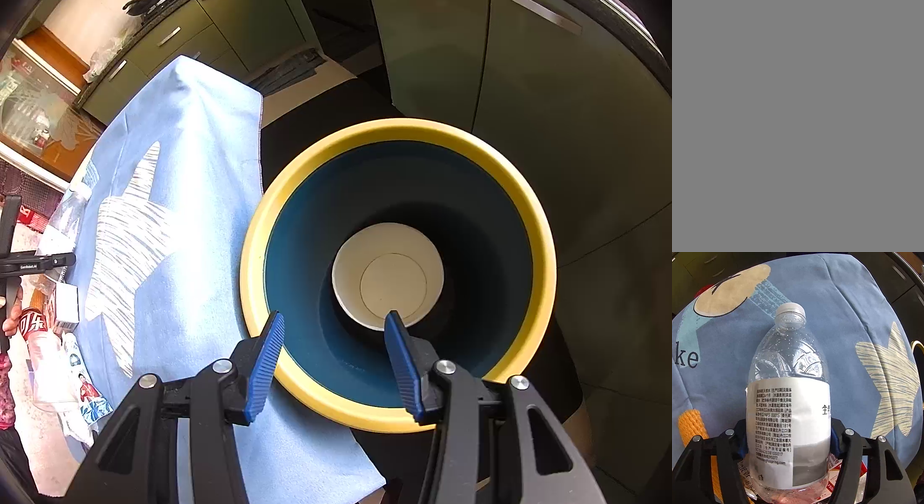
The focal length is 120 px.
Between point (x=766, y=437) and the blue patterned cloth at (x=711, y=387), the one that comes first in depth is point (x=766, y=437).
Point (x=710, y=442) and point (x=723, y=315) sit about 139 millimeters from each other.
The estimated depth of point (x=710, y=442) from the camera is 61 millimeters.
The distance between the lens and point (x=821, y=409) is 75 millimeters.
